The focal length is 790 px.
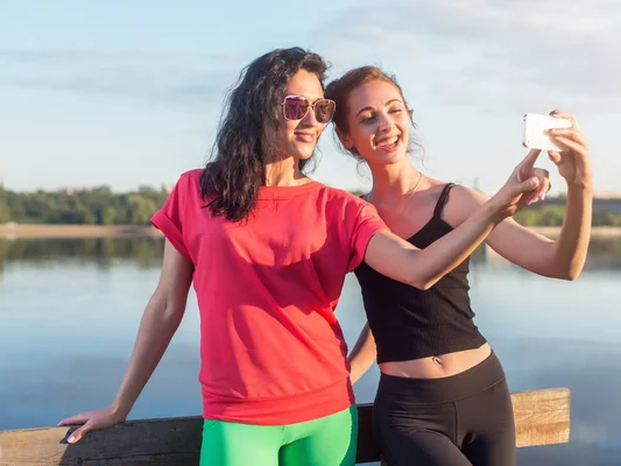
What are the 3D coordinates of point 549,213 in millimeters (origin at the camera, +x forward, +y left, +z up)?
(63210, -19213, 1547)

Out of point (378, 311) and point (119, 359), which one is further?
point (119, 359)

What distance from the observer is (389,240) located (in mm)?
2264

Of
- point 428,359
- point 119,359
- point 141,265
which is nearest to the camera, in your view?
point 428,359

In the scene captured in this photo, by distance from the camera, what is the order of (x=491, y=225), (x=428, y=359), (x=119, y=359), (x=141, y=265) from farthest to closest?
(x=141, y=265)
(x=119, y=359)
(x=428, y=359)
(x=491, y=225)

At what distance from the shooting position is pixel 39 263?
37705mm

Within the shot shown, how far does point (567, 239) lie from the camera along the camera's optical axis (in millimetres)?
2274

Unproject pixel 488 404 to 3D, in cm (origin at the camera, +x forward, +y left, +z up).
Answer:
(251, -57, -55)

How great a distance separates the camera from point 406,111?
2.82 meters

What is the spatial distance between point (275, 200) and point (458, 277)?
68 cm

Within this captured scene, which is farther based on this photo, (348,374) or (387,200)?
(387,200)

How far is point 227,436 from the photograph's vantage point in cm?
220

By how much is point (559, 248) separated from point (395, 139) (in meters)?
0.72

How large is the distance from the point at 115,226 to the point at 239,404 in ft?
257

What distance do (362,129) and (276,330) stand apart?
882mm

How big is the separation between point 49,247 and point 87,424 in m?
56.0

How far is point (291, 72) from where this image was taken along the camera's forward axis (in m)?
2.44

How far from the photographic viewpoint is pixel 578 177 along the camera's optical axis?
206 cm

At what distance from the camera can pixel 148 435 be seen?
241 centimetres

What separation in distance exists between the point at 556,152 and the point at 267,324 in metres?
0.91

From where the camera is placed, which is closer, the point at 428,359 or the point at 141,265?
the point at 428,359

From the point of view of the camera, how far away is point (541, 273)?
2419mm

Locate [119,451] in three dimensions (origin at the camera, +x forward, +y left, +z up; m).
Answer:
(2.40, 0.58, -0.66)
